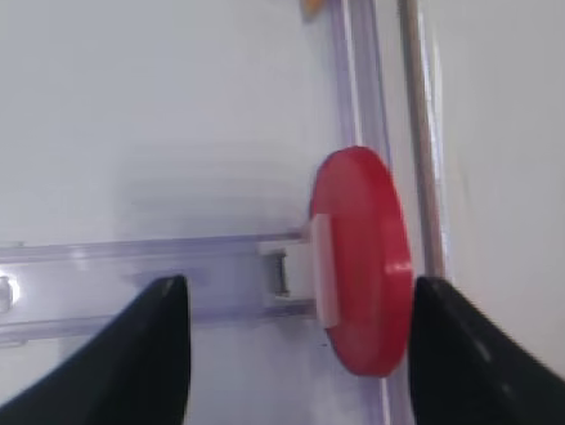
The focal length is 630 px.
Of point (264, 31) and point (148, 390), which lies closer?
point (148, 390)

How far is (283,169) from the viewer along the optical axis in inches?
10.63

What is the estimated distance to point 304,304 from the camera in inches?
10.49

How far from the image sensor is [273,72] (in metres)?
0.272

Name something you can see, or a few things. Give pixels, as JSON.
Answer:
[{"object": "clear plastic rack", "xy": [79, 278]}]

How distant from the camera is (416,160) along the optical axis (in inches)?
11.15

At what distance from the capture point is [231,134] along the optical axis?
26.6 centimetres

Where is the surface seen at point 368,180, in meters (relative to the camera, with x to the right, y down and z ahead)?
(0.028, -0.010, 0.201)

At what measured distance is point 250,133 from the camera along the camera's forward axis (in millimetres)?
268

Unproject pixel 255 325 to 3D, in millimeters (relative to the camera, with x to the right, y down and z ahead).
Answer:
(-11, 46, 263)

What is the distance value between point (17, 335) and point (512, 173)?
22.3 centimetres

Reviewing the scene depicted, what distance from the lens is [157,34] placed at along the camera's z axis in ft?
0.857

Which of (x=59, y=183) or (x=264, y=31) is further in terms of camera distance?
(x=264, y=31)

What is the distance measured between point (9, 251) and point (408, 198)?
16.4cm

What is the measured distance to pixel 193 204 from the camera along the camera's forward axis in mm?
260

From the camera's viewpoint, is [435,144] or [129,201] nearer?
[129,201]

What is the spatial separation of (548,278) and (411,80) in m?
0.113

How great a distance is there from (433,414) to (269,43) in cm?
20.0
